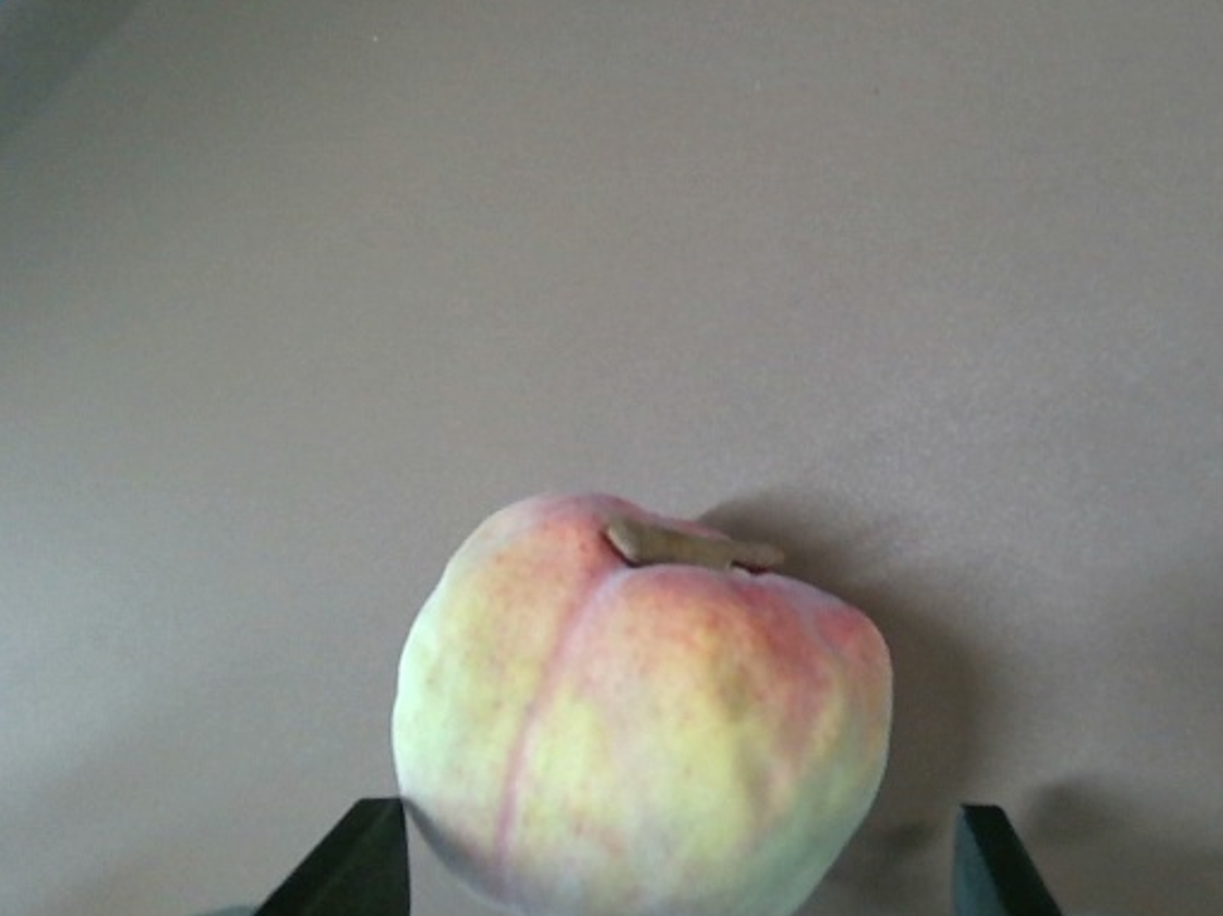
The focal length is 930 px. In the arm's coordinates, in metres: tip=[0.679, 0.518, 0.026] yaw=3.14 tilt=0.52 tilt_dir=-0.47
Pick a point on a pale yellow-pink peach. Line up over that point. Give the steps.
Pale yellow-pink peach: at (646, 725)
Spot straight below the gripper: (690, 823)
Error right in the picture ≈ 0.016 m (as if seen from straight overhead; perspective puts the point's pixel left of the landing spot)
Error up in the picture ≈ 0.023 m
Picture right, in the arm's axes = (cos(yaw), sin(yaw)) = (cos(3.14), sin(3.14)) = (-1.000, 0.002)
Picture up, in the arm's axes = (-sin(yaw), cos(yaw)) = (-0.002, -1.000)
Move = error right × picture right + error up × picture up = 0.016 × (-1.000, 0.002) + 0.023 × (-0.002, -1.000) = (-0.016, -0.023) m
Goal = tip + move = (0.679, 0.518) + (-0.016, -0.023) = (0.663, 0.495) m
Distance to move = √((-0.016)² + (-0.023)²) = 0.028 m
Lined up before moving (within 0.02 m)? 0.028 ≥ 0.02, so no
